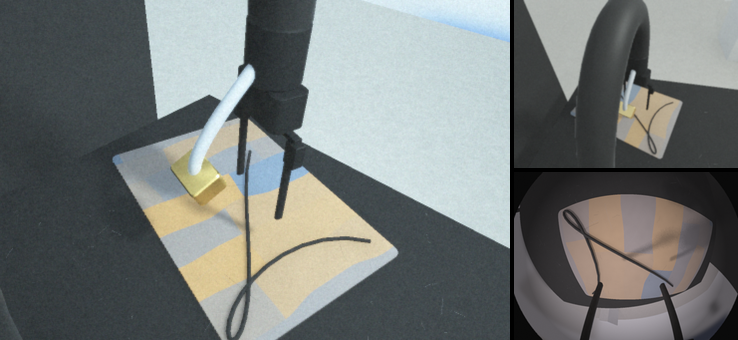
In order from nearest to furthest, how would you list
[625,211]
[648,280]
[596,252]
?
1. [625,211]
2. [596,252]
3. [648,280]

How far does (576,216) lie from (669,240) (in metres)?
0.175

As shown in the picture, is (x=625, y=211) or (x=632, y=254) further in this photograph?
(x=632, y=254)

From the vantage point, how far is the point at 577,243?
0.121 metres

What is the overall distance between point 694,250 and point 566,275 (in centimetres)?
37.0

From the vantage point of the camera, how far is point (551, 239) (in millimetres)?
117

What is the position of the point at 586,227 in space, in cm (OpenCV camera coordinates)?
(-6.8, -5.0, 10.7)

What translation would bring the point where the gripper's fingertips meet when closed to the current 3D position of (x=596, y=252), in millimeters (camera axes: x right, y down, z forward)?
(-64, -49, 32)

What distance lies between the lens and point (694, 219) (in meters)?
0.091

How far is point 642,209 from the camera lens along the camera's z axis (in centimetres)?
9.4

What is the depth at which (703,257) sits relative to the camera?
0.132 metres

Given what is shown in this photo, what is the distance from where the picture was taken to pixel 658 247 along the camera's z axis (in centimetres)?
12.4

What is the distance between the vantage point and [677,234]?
4.35 inches

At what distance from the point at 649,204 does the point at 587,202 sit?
0.100 metres

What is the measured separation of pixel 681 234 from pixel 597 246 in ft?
0.528

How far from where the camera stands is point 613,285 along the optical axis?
173mm

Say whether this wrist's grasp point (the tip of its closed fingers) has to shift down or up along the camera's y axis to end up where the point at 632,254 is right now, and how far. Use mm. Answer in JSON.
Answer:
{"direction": "up", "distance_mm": 46}

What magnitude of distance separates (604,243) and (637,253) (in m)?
0.059

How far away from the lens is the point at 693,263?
14.2cm

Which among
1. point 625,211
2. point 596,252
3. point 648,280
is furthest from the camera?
point 648,280

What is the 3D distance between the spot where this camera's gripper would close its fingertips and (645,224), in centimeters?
9.7

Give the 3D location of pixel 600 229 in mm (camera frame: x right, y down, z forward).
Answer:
(-42, -43, 111)

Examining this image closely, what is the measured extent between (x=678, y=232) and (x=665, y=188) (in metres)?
0.087

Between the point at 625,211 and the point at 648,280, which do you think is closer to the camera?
the point at 625,211

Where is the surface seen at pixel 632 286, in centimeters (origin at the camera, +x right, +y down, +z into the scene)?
(1.6, 7.6, 17.4)

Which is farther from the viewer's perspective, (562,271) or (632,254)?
(562,271)

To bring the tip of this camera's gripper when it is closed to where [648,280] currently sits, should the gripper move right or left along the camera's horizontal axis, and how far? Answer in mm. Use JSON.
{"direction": "right", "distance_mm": 46}
